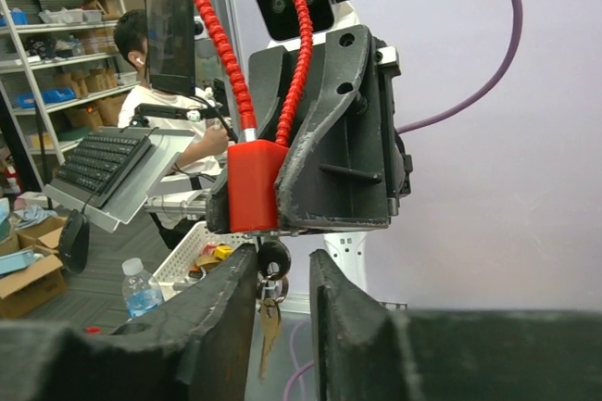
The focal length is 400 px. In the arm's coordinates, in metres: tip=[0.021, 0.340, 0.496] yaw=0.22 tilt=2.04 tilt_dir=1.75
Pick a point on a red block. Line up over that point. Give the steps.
Red block: at (255, 156)
Where the gripper would land: (282, 253)
Gap right in the picture ≈ -0.005 m
Gap up in the picture ≈ -0.003 m
Picture right, in the arm's axes = (cos(yaw), sin(yaw)) = (cos(0.22), sin(0.22)) = (0.976, 0.218)
Picture up, in the arm's axes = (-sin(yaw), cos(yaw)) = (-0.218, 0.976)
Move = gap right · picture right + gap up · picture up = -0.005 · (0.976, 0.218) + (-0.003) · (-0.218, 0.976) = (-0.004, -0.004) m
New position = tip + move = (0.021, 0.340) + (-0.004, -0.004) = (0.017, 0.336) m
Length of the move = √((-0.004)² + (-0.004)²) = 0.006 m
Already lined up (within 0.02 m)? 0.006 < 0.02, so yes
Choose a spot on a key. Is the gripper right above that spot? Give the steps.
Key: at (271, 305)
Where the gripper would land: (282, 253)
Gap right in the picture ≈ -0.005 m
Gap up in the picture ≈ -0.008 m
Picture right, in the arm's axes = (cos(yaw), sin(yaw)) = (cos(0.22), sin(0.22)) = (0.976, 0.218)
Picture up, in the arm's axes = (-sin(yaw), cos(yaw)) = (-0.218, 0.976)
Move = gap right · picture right + gap up · picture up = -0.005 · (0.976, 0.218) + (-0.008) · (-0.218, 0.976) = (-0.003, -0.009) m
New position = tip + move = (0.021, 0.340) + (-0.003, -0.009) = (0.018, 0.331) m
Length of the move = √((-0.003)² + (-0.009)²) = 0.009 m
Lined up (within 0.02 m)? 0.009 < 0.02, so yes
